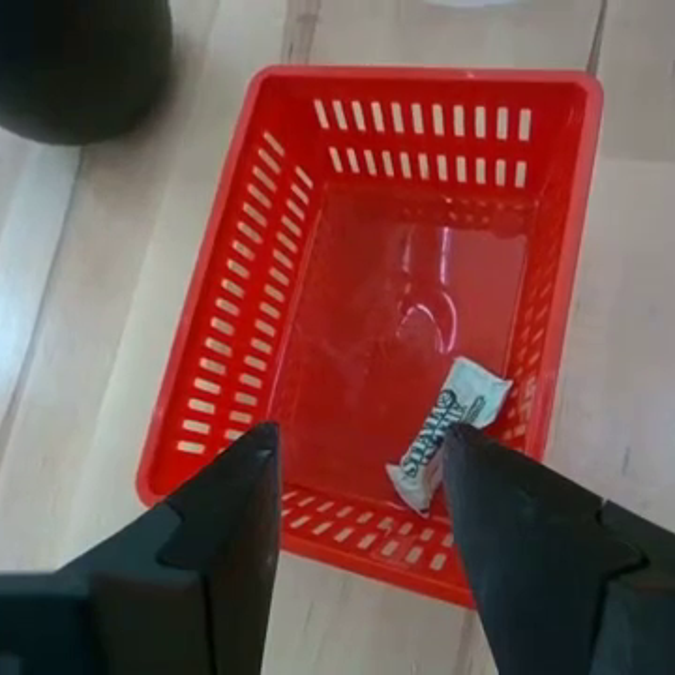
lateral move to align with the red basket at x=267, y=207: Left: 2.6cm.
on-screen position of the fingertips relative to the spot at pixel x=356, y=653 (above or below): Above.
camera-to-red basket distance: 22.1cm.
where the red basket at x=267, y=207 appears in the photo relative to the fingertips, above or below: Above.
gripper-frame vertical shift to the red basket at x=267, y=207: Up: 2.7cm.
